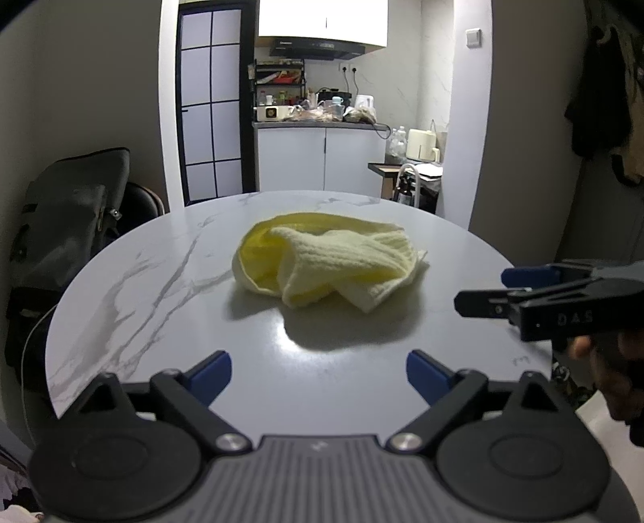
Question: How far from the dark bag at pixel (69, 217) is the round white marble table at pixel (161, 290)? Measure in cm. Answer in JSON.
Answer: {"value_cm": 53.6}

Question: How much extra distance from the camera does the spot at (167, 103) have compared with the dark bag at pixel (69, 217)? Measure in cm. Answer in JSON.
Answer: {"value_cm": 22.6}

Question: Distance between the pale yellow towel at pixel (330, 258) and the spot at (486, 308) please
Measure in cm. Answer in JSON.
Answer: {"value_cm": 12.4}

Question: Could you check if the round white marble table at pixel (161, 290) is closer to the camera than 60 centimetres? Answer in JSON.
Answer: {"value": true}

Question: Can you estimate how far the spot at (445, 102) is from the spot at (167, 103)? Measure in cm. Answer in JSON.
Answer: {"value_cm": 226.8}

